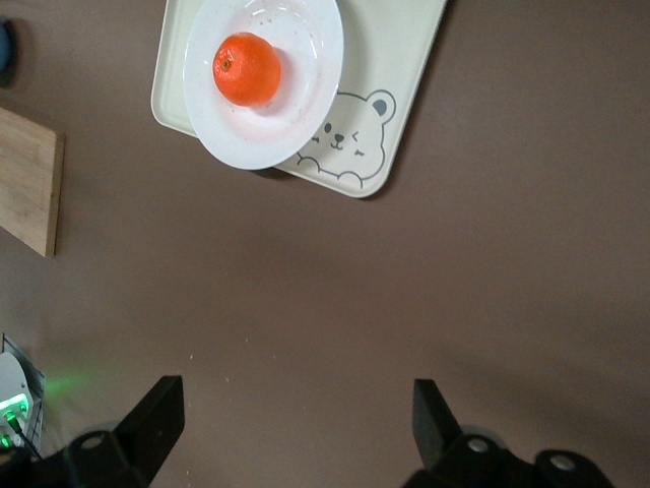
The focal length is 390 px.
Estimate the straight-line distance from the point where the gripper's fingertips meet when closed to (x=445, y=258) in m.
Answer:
0.259

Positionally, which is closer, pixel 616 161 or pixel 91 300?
pixel 616 161

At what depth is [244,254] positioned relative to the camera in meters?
0.514

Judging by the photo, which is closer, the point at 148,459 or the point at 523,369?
the point at 148,459

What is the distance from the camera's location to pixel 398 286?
411 mm

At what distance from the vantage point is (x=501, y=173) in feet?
1.156

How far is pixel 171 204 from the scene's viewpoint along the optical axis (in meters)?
0.576

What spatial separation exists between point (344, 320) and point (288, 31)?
0.336m

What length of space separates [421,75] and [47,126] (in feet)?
2.320

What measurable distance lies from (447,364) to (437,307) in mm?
58

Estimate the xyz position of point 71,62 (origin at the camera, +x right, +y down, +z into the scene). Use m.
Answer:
(-0.440, -0.315, 0.669)

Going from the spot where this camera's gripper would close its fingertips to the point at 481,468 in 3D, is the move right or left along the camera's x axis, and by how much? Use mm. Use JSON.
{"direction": "right", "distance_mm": 49}

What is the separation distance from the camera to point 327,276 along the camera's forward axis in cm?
45.4

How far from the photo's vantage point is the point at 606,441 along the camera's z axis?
33.2 centimetres

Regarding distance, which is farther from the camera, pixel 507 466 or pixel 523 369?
pixel 523 369

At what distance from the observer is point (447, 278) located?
1.265ft

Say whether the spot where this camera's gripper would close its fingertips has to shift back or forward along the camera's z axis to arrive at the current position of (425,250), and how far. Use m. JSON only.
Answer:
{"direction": "forward", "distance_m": 0.230}

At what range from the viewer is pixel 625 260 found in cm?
31.3

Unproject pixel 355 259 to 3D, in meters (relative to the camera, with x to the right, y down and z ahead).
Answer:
(0.031, 0.015, 0.434)

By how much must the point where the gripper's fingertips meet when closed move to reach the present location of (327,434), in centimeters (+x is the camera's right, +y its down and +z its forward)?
(1.1, 16.9, 31.1)

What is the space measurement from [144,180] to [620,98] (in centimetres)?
58.9

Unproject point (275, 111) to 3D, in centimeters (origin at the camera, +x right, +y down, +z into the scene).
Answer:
(-6.2, -16.0, 46.7)

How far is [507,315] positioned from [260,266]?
0.953 feet

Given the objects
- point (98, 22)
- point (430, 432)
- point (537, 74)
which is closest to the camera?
point (430, 432)

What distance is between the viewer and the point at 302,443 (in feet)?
1.621

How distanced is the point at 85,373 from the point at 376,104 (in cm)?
72.7

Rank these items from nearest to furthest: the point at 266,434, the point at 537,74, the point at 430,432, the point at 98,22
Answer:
1. the point at 430,432
2. the point at 537,74
3. the point at 266,434
4. the point at 98,22
